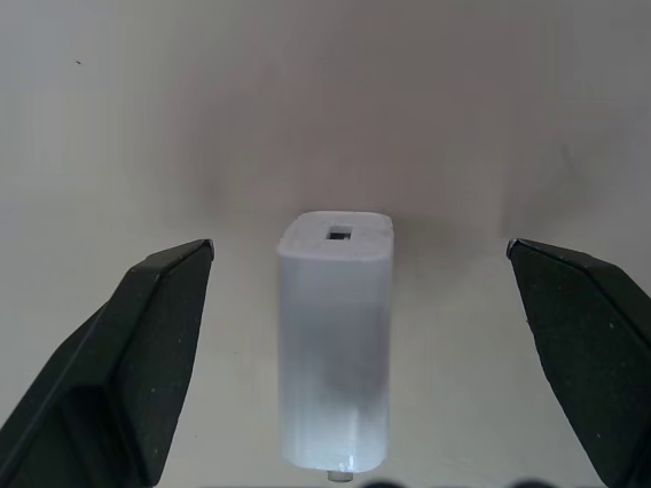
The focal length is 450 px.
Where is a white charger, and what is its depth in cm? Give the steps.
Pixel: (335, 254)
Edge pixels: (280, 346), (389, 346)
Size in the image = 389 − 280 = 109 px
Real size ≈ 2.4 cm
Distance from the camera = focal length × real size / size in the image = 450 × 2.4 / 109 = 9.9 cm
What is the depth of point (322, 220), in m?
0.110
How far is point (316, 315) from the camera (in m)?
0.094
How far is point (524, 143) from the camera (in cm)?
10.8
